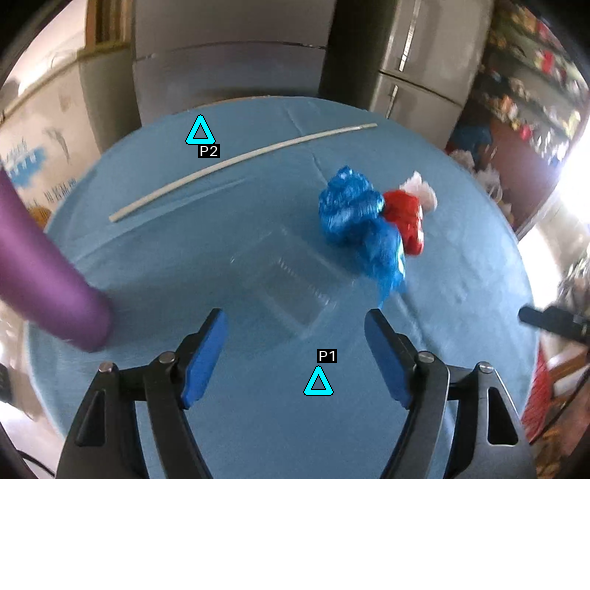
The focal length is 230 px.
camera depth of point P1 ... 15.7 cm
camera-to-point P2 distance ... 35.9 cm
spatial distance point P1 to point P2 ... 43.8 cm
